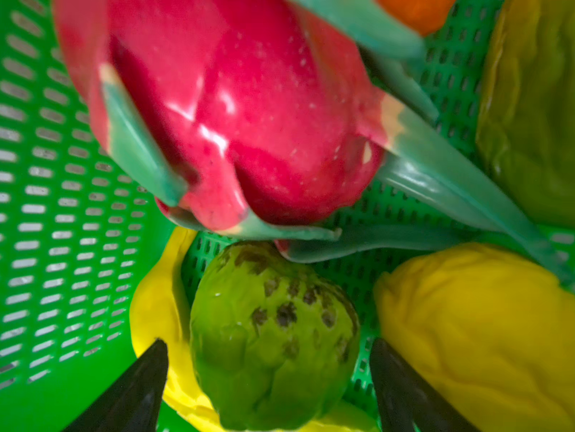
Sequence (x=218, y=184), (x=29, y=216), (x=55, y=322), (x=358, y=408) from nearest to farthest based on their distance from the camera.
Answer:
(x=218, y=184)
(x=29, y=216)
(x=55, y=322)
(x=358, y=408)

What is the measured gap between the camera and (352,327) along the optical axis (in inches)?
3.87

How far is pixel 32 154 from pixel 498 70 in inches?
7.65

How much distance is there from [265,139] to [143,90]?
0.031 m

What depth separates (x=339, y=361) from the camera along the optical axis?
0.090m

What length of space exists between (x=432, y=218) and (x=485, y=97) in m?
0.057

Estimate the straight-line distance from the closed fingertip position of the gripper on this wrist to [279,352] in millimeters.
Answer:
17

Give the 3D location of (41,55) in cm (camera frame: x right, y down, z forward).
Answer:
(-9.0, -5.5, 8.1)

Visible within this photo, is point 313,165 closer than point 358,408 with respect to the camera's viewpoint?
Yes

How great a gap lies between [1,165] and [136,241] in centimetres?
7.0

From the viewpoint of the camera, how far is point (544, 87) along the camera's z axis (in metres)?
0.092

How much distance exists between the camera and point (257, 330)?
80 millimetres

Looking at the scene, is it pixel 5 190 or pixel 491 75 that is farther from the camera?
pixel 491 75

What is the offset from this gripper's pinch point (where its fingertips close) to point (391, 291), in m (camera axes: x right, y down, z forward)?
(0.052, -0.019, 0.013)

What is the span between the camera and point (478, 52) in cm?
13.1

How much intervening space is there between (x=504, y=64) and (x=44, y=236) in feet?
0.682

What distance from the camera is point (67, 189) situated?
0.101 metres

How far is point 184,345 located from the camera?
12.4 cm

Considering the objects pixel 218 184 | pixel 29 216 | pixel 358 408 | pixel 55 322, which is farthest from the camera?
pixel 358 408

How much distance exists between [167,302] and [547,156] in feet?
0.582

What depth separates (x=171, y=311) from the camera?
0.424 feet

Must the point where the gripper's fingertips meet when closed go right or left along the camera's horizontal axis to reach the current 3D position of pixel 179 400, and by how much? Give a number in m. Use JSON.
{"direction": "left", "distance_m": 0.047}

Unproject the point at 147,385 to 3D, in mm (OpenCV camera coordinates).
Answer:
(-45, 51, 75)

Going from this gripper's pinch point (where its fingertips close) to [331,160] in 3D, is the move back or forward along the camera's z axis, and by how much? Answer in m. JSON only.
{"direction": "back", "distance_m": 0.022}

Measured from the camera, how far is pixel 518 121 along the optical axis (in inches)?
3.99

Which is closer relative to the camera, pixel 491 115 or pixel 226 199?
pixel 226 199

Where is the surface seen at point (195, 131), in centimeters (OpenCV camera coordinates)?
(-2.4, -2.0, 6.0)
